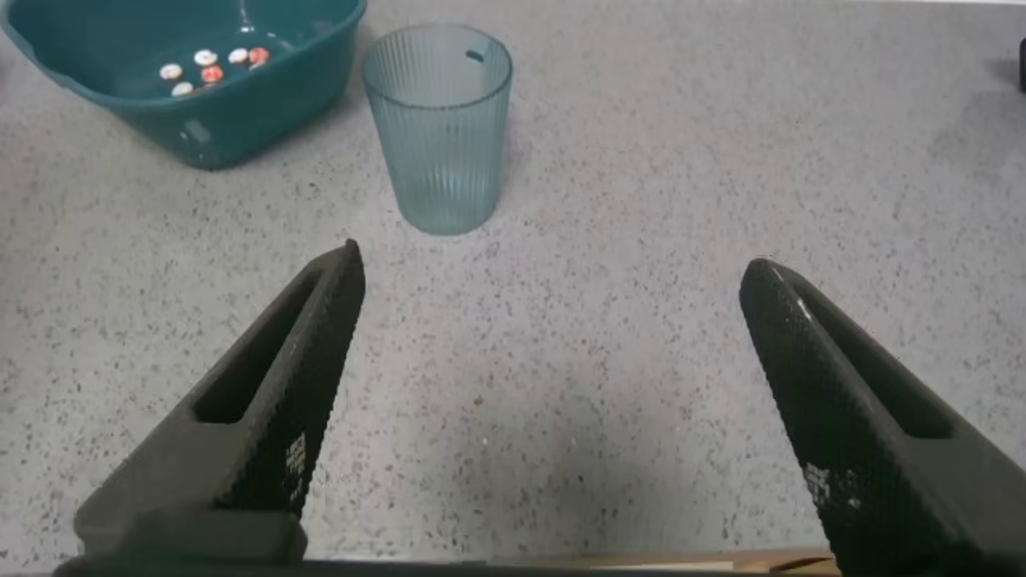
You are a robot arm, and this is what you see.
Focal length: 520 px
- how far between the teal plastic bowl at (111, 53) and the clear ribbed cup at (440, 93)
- Approximately 275 mm.
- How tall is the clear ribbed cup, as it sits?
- Approximately 107 mm.
